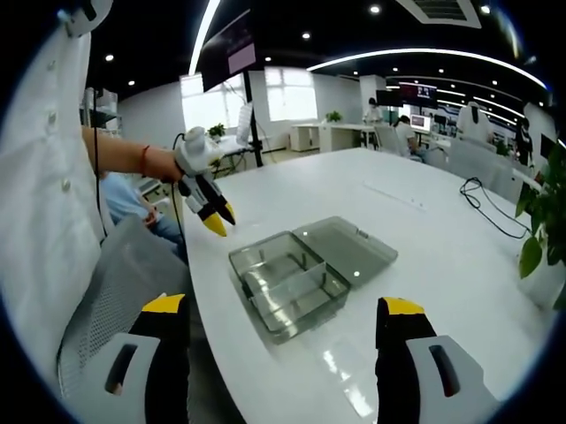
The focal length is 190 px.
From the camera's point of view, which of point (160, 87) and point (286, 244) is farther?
point (160, 87)

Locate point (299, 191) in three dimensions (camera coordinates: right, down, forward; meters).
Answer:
(0.051, -0.080, 0.594)

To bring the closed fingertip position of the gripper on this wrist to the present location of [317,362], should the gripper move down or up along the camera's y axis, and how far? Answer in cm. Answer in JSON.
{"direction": "down", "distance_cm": 10.8}

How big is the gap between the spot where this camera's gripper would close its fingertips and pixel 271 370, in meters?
0.123

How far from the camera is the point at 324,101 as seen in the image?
5065 millimetres

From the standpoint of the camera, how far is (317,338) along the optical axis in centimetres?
19.4

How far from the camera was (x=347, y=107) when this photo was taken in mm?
5468

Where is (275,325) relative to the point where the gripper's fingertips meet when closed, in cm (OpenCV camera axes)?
(-1.5, 8.3, 9.2)

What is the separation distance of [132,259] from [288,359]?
0.254 m

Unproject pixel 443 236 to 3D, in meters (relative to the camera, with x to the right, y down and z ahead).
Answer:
(0.368, 0.046, 0.312)

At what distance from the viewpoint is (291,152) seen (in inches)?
185.26

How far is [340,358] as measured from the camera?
0.542ft

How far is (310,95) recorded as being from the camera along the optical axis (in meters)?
4.862

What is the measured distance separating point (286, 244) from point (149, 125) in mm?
5161

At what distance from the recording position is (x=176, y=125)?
376.1 centimetres

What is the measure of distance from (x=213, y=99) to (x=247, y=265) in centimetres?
503.4

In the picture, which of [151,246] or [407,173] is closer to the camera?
[151,246]

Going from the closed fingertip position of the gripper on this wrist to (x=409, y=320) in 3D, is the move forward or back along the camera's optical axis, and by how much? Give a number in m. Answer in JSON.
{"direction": "back", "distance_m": 0.058}

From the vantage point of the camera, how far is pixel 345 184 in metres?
0.617

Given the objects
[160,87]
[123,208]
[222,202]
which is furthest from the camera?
[160,87]

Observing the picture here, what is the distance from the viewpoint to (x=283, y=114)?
188.83 inches

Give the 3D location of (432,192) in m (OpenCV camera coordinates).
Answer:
(0.535, -0.087, 0.510)

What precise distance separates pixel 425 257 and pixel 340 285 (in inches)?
7.91

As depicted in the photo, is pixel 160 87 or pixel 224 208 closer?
pixel 224 208

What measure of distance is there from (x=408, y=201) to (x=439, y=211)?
0.105m

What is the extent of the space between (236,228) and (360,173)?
0.545 metres

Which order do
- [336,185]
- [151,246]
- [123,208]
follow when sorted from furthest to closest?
[123,208] > [336,185] > [151,246]
